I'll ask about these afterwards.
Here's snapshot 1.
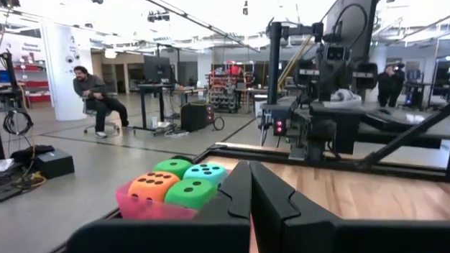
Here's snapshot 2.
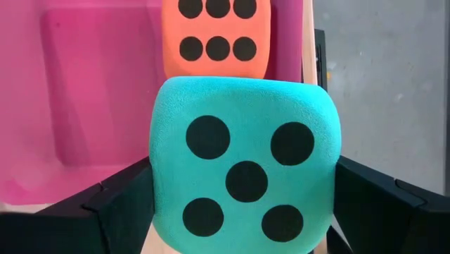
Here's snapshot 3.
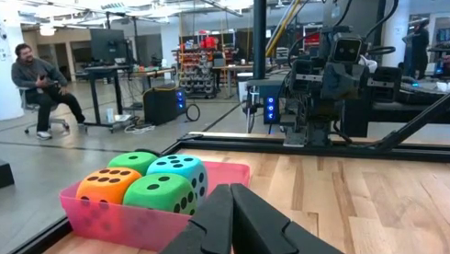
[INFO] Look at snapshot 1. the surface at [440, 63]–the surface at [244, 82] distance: 4.09 m
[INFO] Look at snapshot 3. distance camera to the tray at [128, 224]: 0.38 m
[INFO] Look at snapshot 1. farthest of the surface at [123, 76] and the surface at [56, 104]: the surface at [123, 76]
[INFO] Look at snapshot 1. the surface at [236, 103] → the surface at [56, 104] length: 4.16 m
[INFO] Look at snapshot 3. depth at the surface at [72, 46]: 5.69 m
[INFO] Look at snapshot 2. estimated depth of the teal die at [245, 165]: 0.09 m
